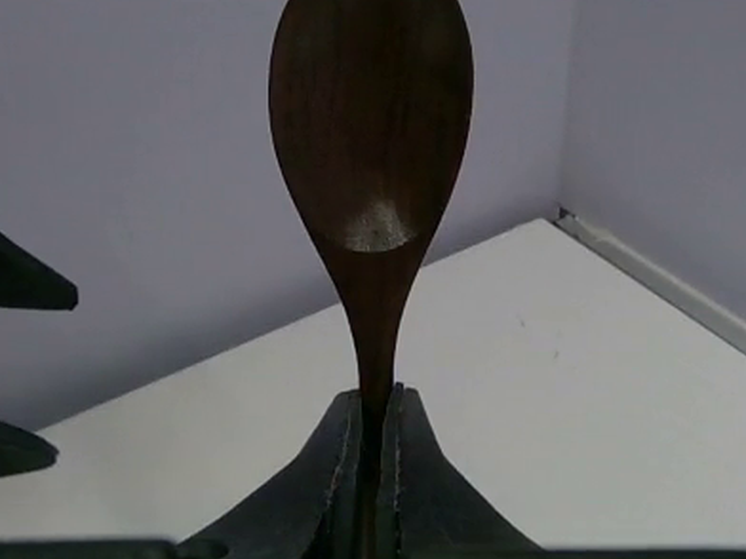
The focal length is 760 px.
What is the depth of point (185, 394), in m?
0.666
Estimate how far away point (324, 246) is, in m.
0.128
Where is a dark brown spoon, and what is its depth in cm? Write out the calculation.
Pixel: (372, 69)
Edges: (285, 182), (451, 191)
Size in the image = √((451 − 285)² + (191 − 182)²) = 166 px
Actual size ≈ 2.8 cm
Depth = focal length × actual size ÷ size in the image = 760 × 2.8 ÷ 166 = 12.8 cm
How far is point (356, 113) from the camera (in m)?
0.121
